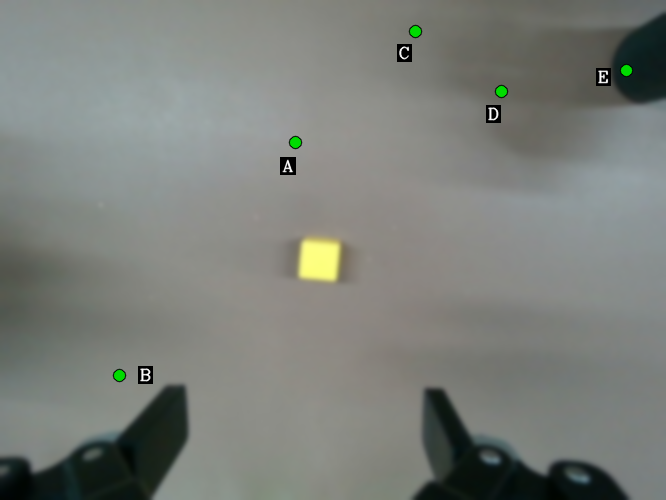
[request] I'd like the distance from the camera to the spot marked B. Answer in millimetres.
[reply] 605mm
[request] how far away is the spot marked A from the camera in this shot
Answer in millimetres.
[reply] 545mm
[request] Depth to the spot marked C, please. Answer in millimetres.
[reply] 519mm
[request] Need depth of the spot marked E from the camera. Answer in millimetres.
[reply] 483mm
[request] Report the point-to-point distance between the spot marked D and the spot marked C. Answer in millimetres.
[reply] 136mm
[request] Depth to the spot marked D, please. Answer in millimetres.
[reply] 527mm
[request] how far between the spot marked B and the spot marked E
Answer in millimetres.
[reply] 802mm
